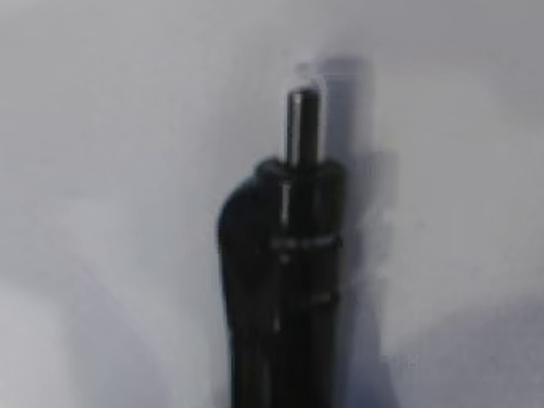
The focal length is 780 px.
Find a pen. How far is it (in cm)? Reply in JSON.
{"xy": [287, 345], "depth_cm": 9.9}
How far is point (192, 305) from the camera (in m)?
0.108
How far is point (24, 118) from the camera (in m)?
0.099
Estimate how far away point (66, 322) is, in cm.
11.1
